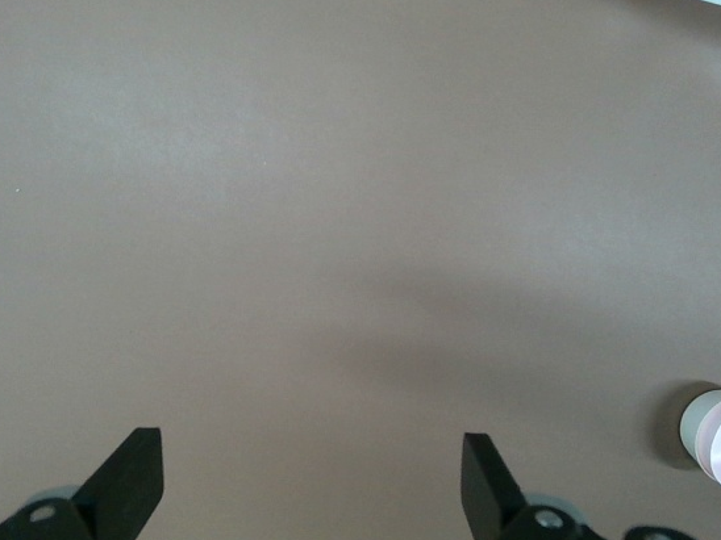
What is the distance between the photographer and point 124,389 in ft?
2.002

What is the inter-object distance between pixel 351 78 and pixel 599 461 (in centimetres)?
57.3

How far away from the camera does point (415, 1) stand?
0.587 metres

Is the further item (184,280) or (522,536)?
(184,280)

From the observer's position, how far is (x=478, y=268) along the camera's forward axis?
0.626 m

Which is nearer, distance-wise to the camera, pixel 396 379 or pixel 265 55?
pixel 265 55

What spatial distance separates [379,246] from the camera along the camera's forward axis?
2.015 feet

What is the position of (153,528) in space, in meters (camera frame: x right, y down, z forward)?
(-0.262, 0.328, 0.632)

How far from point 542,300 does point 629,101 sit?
0.260 m

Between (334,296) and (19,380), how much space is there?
1.300ft

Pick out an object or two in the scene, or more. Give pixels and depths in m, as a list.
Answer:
- white bowl (705, 423): 0.622 m

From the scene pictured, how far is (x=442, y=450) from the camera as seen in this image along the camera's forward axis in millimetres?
646

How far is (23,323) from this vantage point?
0.593 metres

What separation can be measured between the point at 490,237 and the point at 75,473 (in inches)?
23.17

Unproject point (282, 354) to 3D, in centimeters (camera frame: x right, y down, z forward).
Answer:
(-9.6, 10.3, 61.9)

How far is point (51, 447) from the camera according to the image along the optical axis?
0.611 metres

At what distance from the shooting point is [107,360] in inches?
23.82

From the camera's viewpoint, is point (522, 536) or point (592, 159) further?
point (592, 159)
